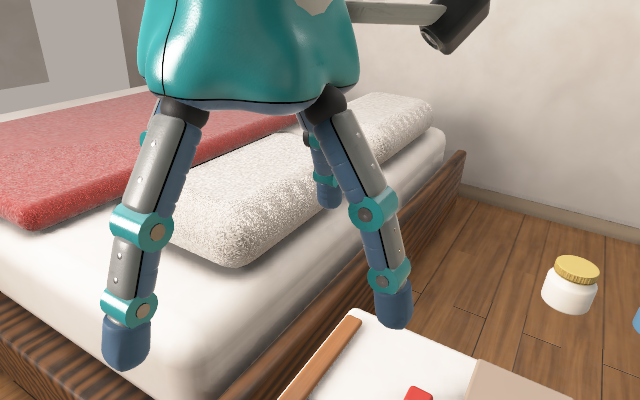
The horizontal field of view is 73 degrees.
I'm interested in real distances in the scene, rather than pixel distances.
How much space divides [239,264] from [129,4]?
3.534 m

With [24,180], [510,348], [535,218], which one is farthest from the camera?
[535,218]

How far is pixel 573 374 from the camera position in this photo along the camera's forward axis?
1.547 metres

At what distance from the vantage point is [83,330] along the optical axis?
113.6 cm

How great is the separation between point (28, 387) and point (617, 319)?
221.5 cm

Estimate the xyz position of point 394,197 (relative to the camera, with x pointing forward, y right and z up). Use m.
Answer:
(0.165, 0.028, 0.001)

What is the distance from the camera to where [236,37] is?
0.129m

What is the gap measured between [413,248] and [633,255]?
1258 millimetres

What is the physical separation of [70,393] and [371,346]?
0.931 meters

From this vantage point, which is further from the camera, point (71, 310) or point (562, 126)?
point (562, 126)

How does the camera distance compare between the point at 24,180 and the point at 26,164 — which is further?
the point at 26,164

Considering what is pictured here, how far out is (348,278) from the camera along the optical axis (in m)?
1.370

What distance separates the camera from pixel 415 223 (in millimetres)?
1874

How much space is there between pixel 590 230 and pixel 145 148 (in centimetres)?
283.1

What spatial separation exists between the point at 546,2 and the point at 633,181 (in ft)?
3.415

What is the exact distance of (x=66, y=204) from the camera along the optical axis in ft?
4.252

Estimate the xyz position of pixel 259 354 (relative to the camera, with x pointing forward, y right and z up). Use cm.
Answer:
(116.7, -16.4, -41.9)

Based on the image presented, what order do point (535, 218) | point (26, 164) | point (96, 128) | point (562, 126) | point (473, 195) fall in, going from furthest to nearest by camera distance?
point (473, 195) > point (535, 218) > point (562, 126) > point (96, 128) > point (26, 164)

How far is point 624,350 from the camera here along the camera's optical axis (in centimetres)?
166.2

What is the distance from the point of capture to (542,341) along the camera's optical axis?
168.5 cm

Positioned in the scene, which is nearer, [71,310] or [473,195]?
[71,310]

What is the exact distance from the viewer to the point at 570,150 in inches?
93.55

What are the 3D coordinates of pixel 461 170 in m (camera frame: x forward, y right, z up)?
(2.469, 0.812, 0.169)
